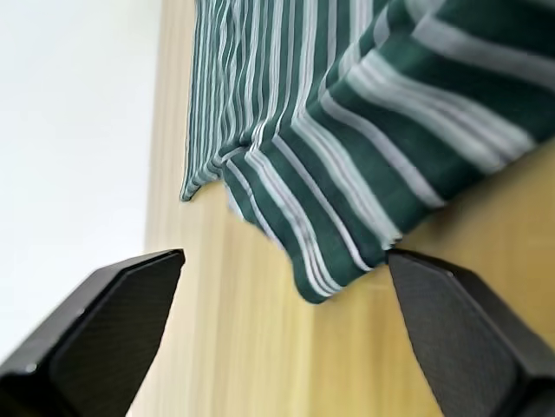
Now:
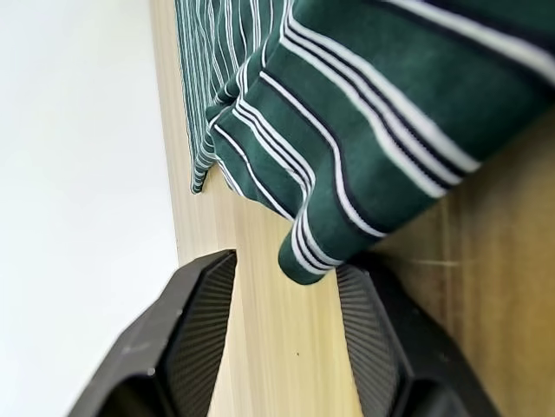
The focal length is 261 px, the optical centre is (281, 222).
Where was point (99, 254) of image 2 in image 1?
[64, 240]
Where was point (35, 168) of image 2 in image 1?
[17, 142]
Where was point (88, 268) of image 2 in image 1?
[50, 252]
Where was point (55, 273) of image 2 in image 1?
[14, 252]
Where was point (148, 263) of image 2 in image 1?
[114, 257]
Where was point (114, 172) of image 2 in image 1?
[96, 161]
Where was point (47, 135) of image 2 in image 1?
[36, 112]
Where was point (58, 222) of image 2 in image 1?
[28, 201]
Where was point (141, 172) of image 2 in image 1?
[125, 165]
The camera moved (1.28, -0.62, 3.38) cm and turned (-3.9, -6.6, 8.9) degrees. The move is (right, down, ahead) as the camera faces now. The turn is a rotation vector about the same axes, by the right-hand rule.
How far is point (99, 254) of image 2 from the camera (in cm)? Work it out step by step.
Match in image 1: (64, 240)
Lens distortion: small
Without the rotation = (64, 240) rotated by (3.9, 6.6, -8.9) degrees = (115, 250)
Shift in x = 115 − 99 = 16 px
Pixels from centre = 115 − 281 = -166 px
Depth = (focal length × move right − pixels from centre × move ahead) ÷ shift = (261 × 1.28 − (-166) × 3.38) ÷ 16 = (334.08 − (-561.08)) ÷ 16 = 895.16 ÷ 16 = 55.9 cm
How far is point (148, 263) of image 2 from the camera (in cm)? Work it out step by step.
Match in image 1: (114, 257)
Lens distortion: small
Without the rotation = (114, 257) rotated by (3.9, 6.6, -8.9) degrees = (160, 259)
Shift in x = 160 − 148 = 12 px
Pixels from centre = 160 − 281 = -121 px
Depth = (focal length × move right − pixels from centre × move ahead) ÷ shift = (261 × 1.28 − (-121) × 3.38) ÷ 12 = (334.08 − (-408.98)) ÷ 12 = 743.06 ÷ 12 = 61.9 cm
